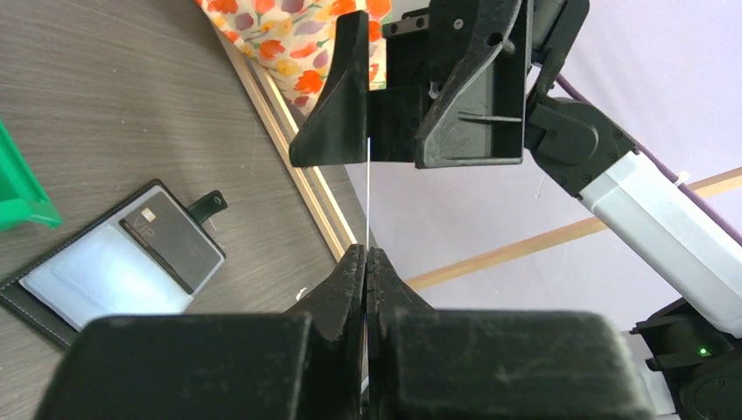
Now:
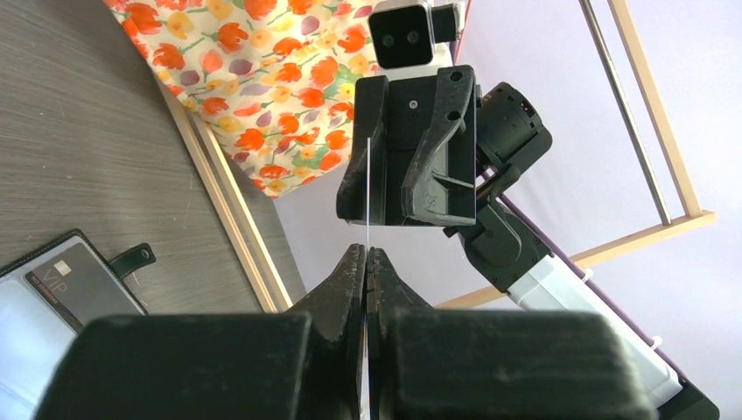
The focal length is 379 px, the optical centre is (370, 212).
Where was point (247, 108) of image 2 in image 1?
[303, 49]
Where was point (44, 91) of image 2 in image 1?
[114, 48]
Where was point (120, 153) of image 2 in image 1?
[187, 105]
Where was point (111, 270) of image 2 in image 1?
[190, 217]
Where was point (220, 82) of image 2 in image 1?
[274, 23]
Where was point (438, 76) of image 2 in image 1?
out of view
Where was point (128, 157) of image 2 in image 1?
[194, 108]
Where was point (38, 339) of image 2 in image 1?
[135, 277]
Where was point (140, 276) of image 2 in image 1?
[216, 221]
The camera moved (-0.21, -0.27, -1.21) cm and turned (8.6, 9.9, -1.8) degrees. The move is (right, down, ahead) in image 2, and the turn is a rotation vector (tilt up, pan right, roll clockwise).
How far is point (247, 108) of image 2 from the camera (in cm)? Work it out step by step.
Same point in image 1: (303, 49)
Lens distortion: small
With the camera's turn undone = (303, 49) rotated by (-8.6, -9.9, 1.8) degrees = (242, 104)
Shift in x = 242 - 247 = -5 px, too small to triangulate
Depth ≈ 51.1 cm
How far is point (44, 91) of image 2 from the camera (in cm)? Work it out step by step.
Same point in image 1: (114, 48)
Lens distortion: small
With the camera's turn undone = (114, 48) rotated by (-8.6, -9.9, 1.8) degrees = (30, 84)
Shift in x = 30 - 44 = -14 px
Pixels from centre = 30 - 370 = -340 px
Depth = (focal length · move right - pixels from centre · move ahead) / shift = (379 · (-0.21) - (-340) · (-1.21)) / (-14) = (-79.59 - 411.4) / (-14) = -490.99 / (-14) = 35.1 cm
